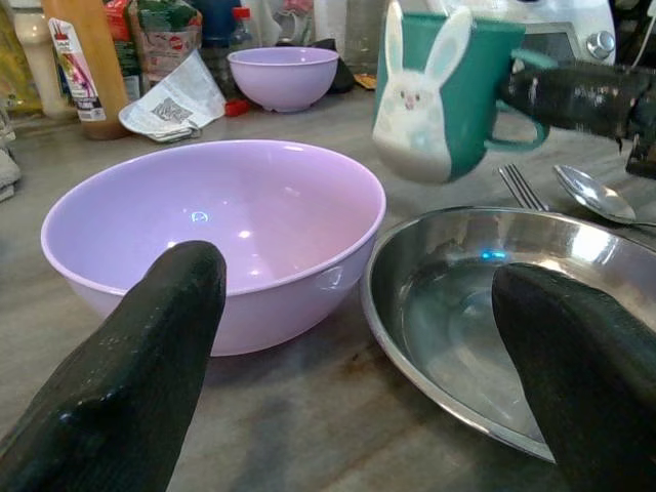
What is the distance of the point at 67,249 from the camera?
16.4 centimetres

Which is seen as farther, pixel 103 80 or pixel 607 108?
pixel 103 80

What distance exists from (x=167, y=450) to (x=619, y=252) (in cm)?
23.1

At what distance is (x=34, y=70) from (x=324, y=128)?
334mm

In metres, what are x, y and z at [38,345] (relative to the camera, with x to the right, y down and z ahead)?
(-0.140, 0.048, 0.197)

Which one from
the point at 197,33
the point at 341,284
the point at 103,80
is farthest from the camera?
the point at 197,33

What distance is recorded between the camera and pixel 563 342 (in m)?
0.07

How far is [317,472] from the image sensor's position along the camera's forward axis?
0.15 meters

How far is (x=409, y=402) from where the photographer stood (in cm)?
16.9

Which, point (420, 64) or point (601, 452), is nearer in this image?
point (601, 452)

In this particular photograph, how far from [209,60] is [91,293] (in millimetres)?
471

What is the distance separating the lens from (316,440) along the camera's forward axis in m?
0.16

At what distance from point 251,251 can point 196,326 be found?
0.15 m

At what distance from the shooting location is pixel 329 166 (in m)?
0.23

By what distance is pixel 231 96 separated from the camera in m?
0.53

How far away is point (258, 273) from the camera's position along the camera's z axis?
0.22 meters

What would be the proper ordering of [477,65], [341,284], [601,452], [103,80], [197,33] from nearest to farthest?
[601,452] < [341,284] < [477,65] < [103,80] < [197,33]

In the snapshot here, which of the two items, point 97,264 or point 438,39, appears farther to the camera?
point 438,39

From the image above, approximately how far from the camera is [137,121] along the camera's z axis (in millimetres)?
443

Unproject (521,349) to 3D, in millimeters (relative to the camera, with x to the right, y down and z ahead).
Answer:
(39, 22, 86)

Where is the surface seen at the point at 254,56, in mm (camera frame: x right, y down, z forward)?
(-105, -255, 562)

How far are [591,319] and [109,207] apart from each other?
20.3 cm

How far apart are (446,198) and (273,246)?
0.516 ft
